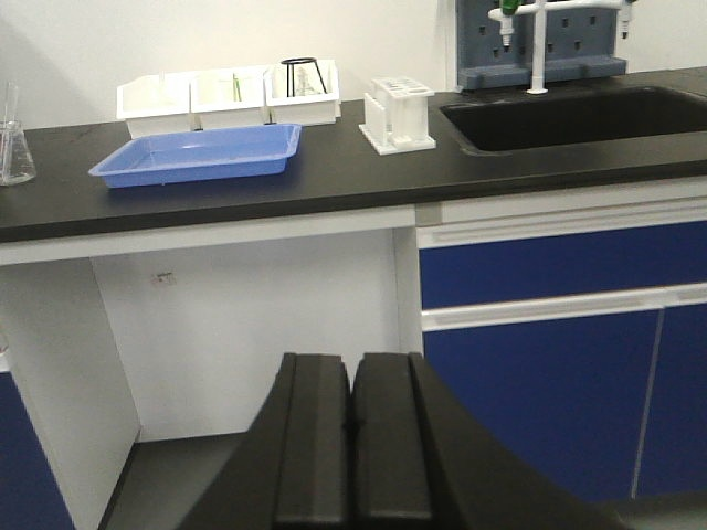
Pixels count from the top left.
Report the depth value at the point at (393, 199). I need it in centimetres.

That's 77.7cm.

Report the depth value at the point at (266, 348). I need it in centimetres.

That's 130.6cm.

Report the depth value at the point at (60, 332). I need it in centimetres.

That's 104.4cm.

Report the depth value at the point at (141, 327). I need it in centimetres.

That's 127.0cm.

